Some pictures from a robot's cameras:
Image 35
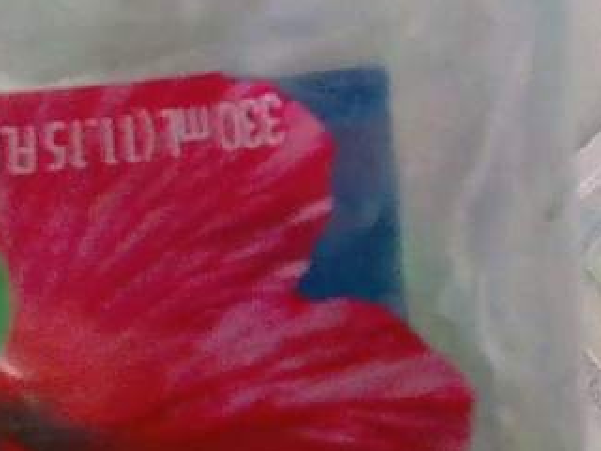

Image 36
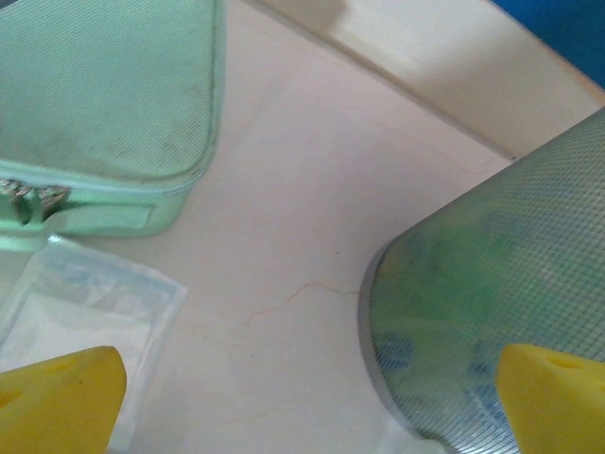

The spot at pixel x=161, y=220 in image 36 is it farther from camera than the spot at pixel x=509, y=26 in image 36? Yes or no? No.
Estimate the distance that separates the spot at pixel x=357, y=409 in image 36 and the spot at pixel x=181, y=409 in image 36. ~13.9 cm.
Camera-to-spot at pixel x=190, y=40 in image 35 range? ~9.1 cm.
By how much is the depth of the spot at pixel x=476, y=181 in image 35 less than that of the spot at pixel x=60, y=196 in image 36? 8.8 cm.
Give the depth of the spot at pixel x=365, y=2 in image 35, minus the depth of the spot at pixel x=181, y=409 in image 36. -14.8 cm.
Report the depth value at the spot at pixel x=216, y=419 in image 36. ~24.8 cm.
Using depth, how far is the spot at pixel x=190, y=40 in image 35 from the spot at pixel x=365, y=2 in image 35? ~2.2 cm.
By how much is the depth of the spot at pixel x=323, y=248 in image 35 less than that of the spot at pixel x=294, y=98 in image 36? 33.5 cm.
